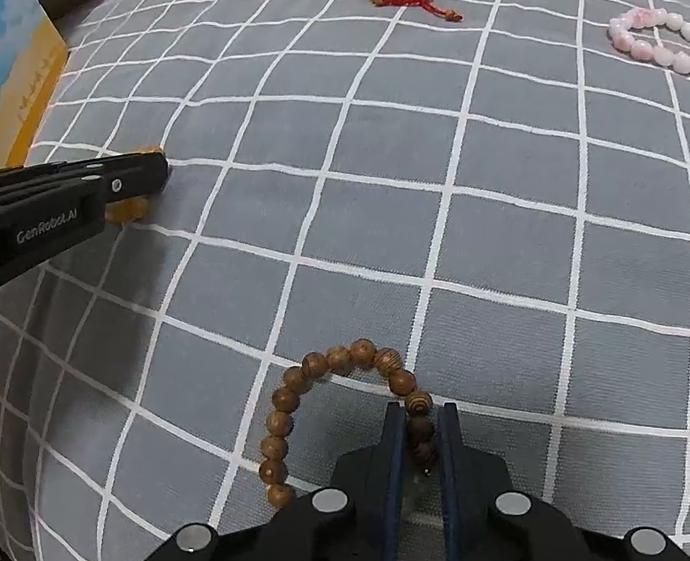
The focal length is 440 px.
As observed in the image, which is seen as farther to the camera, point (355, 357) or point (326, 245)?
point (326, 245)

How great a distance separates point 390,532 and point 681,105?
0.21m

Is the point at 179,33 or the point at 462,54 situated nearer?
the point at 462,54

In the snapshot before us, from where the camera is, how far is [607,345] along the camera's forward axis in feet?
0.40

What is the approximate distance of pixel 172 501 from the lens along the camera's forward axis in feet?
0.42

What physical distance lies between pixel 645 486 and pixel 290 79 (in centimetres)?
22.4

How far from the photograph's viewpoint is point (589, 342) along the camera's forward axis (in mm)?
124

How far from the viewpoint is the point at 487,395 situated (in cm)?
12.4

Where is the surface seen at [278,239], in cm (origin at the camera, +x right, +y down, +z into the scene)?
(-2.6, -1.6, 16.4)

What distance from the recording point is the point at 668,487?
3.84 inches

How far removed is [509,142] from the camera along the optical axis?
0.511 ft

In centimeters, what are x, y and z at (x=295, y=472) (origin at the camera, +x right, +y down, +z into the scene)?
(-1.7, 5.8, 12.6)

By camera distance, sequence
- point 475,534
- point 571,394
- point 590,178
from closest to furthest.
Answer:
point 475,534
point 571,394
point 590,178

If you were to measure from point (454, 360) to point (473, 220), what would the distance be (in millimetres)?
50

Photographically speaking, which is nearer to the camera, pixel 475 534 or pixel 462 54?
pixel 475 534

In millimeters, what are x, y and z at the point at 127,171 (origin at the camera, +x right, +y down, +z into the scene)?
(-95, -47, 168)

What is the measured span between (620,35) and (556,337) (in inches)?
6.92

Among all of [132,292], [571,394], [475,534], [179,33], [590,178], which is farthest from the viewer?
[179,33]

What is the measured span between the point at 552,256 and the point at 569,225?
15 mm

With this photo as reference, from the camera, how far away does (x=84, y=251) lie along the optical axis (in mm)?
190

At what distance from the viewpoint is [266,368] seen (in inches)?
5.70

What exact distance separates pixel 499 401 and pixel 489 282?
0.129ft

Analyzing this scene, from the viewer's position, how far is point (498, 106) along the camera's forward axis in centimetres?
16.4
